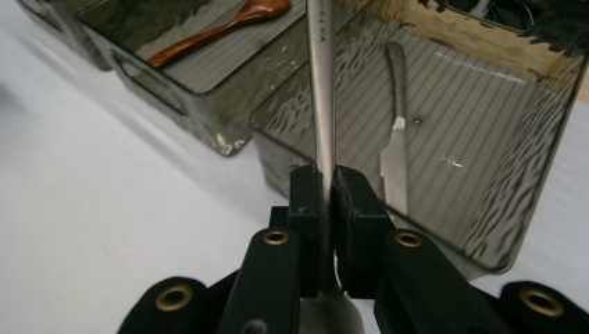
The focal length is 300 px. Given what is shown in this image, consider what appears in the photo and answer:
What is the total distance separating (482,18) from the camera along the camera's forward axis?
0.291 meters

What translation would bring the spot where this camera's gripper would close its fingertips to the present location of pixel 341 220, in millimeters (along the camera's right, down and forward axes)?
(4, 8, -32)

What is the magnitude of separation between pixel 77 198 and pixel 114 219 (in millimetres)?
41

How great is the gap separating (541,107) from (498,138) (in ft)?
0.122

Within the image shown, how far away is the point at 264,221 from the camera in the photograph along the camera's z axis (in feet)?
0.738

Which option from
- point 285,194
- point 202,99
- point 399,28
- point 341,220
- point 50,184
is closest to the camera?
point 341,220

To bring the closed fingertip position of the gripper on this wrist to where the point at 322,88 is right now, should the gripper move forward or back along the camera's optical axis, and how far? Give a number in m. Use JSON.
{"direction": "back", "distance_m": 0.026}

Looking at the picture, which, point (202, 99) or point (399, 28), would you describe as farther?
point (399, 28)

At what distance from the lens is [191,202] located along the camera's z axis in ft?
0.775

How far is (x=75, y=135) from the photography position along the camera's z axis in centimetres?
27.5

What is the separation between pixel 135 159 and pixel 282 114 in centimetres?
13.9

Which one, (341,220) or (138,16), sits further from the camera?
(138,16)

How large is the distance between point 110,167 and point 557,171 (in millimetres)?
367

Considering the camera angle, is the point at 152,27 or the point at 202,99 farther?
the point at 152,27

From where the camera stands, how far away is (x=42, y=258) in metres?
0.219

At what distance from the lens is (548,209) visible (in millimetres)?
222

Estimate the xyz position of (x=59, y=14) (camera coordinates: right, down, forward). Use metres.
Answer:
(-0.205, -0.133, 0.261)

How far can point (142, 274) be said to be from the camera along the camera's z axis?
0.209 meters

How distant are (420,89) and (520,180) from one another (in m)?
0.136

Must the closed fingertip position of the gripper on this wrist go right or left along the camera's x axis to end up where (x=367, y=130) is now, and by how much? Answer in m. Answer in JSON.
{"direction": "right", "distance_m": 0.055}

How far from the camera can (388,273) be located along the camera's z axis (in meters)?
0.065

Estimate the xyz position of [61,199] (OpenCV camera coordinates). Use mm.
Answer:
(-188, 26, 242)

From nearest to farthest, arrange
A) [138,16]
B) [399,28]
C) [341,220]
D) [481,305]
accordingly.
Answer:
[481,305] → [341,220] → [138,16] → [399,28]

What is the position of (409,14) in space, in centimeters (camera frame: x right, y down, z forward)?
(12.4, -16.4, 32.4)

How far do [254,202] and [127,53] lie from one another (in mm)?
144

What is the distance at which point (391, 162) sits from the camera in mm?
248

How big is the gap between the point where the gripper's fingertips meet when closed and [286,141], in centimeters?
13.6
